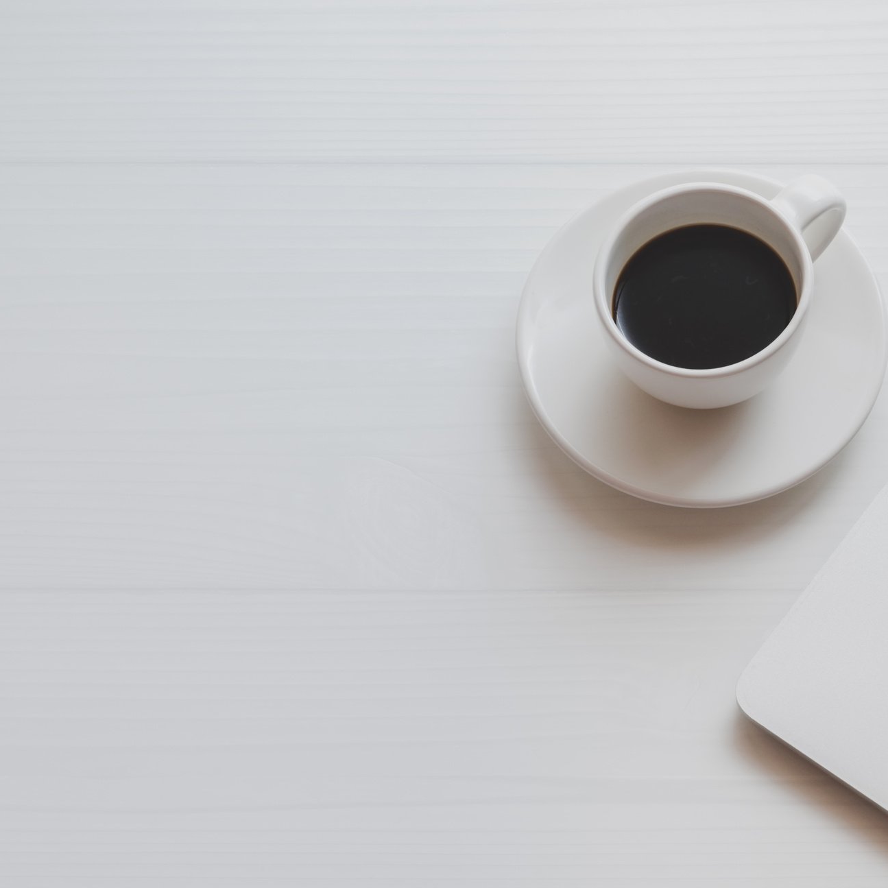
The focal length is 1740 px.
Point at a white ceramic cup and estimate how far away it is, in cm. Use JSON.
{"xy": [745, 213], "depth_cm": 52.4}
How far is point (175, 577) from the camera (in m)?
0.561
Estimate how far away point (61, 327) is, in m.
0.588
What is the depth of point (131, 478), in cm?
57.1
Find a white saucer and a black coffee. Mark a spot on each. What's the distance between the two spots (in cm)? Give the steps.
White saucer: at (697, 435), depth ≈ 54.1 cm
Black coffee: at (703, 296), depth ≈ 52.6 cm
Offset in the image plane ≈ 4.1 cm
Depth offset = 54.1 − 52.6 = 1.5 cm
Total distance = √(offset in the image plane² + depth offset²) = √(4.1² + 1.5²) = 4.4 cm
